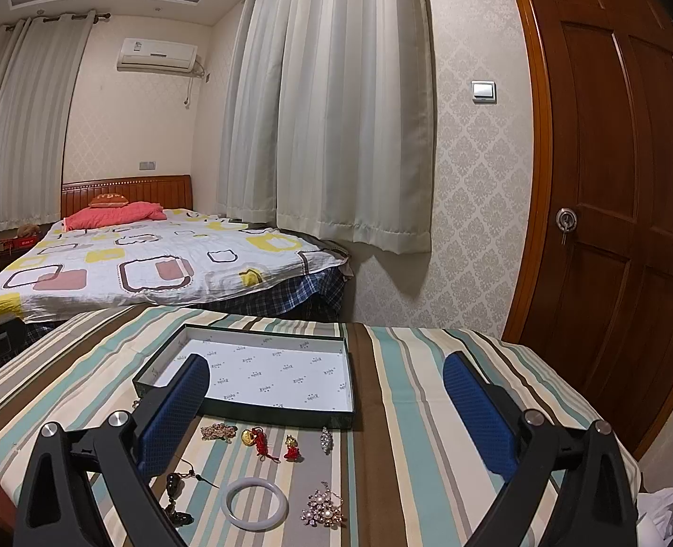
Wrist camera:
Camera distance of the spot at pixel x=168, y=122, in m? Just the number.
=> 2.271
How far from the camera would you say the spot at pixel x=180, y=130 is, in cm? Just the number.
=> 240.4
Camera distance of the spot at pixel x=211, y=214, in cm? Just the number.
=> 240.2
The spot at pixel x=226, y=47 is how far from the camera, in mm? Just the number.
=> 1970
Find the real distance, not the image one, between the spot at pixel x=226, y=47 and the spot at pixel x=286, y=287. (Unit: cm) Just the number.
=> 250.4
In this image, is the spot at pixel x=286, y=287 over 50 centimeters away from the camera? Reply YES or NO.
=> YES
